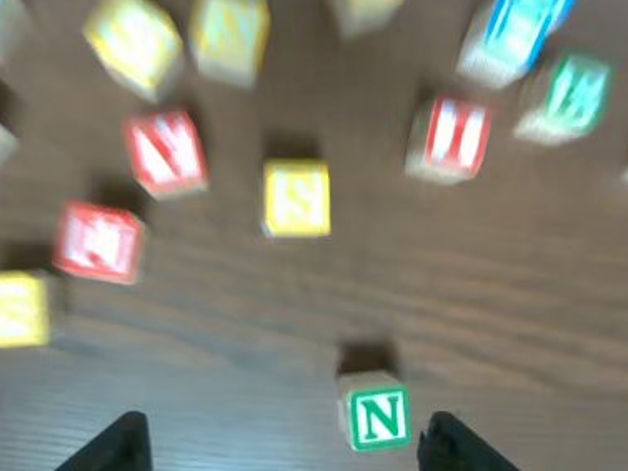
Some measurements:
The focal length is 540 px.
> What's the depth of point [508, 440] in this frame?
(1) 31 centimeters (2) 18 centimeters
(1)
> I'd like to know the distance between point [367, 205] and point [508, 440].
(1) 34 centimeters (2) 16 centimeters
(2)
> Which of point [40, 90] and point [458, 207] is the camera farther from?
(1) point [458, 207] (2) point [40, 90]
(1)
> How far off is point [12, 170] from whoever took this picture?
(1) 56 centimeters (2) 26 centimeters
(2)
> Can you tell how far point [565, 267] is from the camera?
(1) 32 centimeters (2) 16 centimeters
(1)
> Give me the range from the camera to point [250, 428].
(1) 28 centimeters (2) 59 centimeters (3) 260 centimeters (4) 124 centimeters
(1)
